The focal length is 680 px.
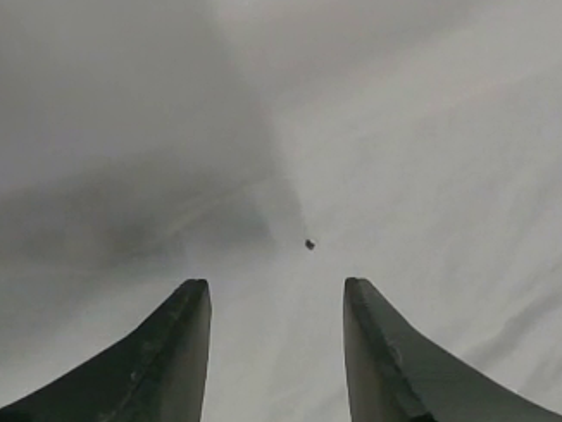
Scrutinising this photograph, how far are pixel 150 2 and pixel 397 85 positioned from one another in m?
0.06

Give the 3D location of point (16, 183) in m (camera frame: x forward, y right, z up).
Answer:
(0.129, -0.051, 0.005)

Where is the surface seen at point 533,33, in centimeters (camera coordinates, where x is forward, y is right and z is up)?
(17.2, 6.5, 4.6)

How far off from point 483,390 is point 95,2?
0.09 m

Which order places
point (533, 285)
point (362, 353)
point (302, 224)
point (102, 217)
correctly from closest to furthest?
point (362, 353)
point (102, 217)
point (302, 224)
point (533, 285)

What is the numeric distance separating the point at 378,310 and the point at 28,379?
82 millimetres

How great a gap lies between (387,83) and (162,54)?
55mm

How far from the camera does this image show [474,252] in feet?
0.66

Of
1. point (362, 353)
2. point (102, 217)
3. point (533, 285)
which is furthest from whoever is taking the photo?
point (533, 285)

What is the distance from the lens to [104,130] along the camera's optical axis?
132 mm

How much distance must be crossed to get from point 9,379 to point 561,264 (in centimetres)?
17.0

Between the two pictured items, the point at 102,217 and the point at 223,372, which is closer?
the point at 102,217

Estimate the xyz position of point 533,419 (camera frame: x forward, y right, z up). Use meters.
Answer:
(0.075, 0.028, -0.023)

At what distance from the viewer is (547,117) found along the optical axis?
18.9 centimetres

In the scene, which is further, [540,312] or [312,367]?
[540,312]

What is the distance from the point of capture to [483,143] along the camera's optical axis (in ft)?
0.60

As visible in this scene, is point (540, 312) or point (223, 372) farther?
point (540, 312)

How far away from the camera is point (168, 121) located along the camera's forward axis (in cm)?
13.8

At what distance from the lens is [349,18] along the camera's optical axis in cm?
14.5

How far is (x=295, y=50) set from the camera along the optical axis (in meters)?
0.14

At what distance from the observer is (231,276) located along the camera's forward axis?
16.4 cm

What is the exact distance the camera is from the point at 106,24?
0.403ft
